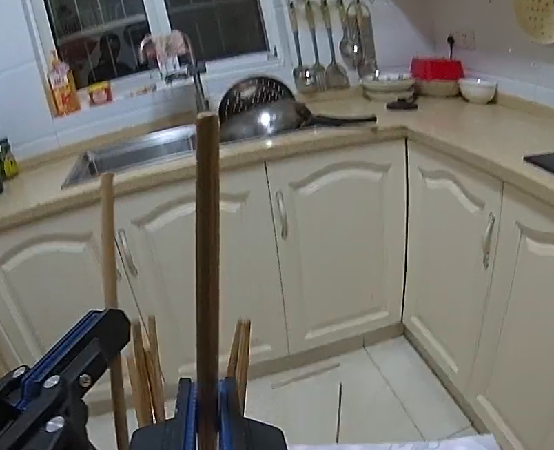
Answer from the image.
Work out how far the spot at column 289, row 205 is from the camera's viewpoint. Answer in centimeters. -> 117.2 centimeters
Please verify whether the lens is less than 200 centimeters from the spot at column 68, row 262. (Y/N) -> Y
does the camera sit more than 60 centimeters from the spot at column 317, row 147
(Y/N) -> Y
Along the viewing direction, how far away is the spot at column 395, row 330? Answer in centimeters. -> 149.0 centimeters
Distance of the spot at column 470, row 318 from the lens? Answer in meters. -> 1.065 meters
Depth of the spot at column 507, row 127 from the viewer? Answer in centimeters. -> 110.2 centimeters
